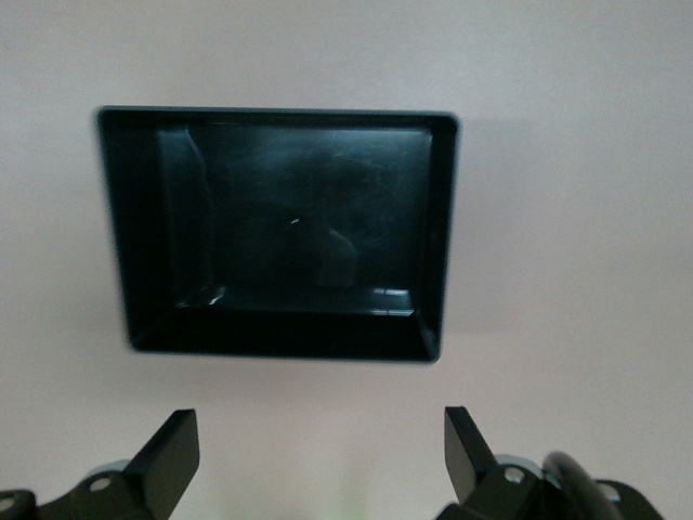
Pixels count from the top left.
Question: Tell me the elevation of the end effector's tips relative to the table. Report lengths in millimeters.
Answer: about 338 mm

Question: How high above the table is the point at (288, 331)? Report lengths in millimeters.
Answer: about 43 mm

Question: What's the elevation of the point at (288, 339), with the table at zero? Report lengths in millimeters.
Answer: about 57 mm

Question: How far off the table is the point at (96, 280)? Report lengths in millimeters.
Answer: about 0 mm

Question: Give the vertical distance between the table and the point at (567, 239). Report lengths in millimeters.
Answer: about 0 mm

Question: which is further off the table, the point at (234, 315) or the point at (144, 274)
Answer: the point at (144, 274)

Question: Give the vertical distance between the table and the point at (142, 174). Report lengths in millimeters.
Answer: about 36 mm

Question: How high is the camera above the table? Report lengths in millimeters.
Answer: about 476 mm

